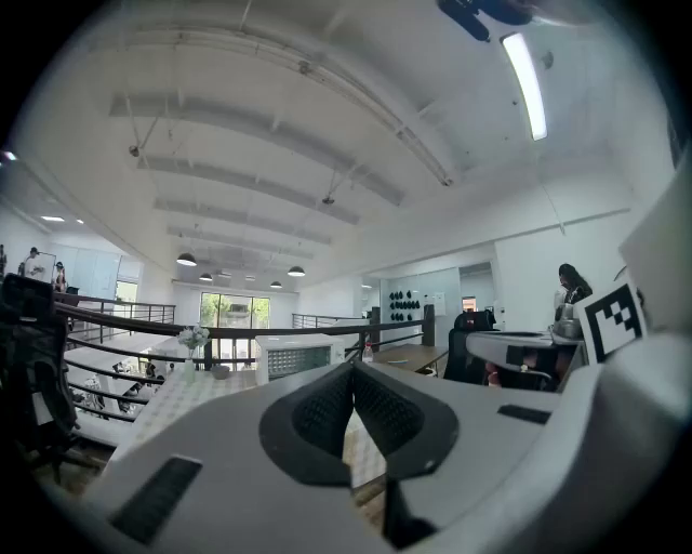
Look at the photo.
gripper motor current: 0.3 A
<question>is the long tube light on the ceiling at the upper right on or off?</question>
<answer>It's switched on.</answer>
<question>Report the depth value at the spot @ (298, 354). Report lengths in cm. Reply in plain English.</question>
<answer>The z-distance from the camera to the spot @ (298, 354) is 89 centimeters.</answer>
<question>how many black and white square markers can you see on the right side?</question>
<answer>There is one black and white square marker on the right.</answer>
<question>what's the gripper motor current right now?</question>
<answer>0.3 A</answer>
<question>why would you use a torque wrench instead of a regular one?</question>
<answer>It lets you tighten a bolt to a set torque so you don't over- or under-tighten it.</answer>
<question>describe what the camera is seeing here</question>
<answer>A fisheye view from a gripper with dark textured fingers, looking over a checkered tabletop in a bright white upper-level workspace with railings, desks, office chairs and a few people.</answer>
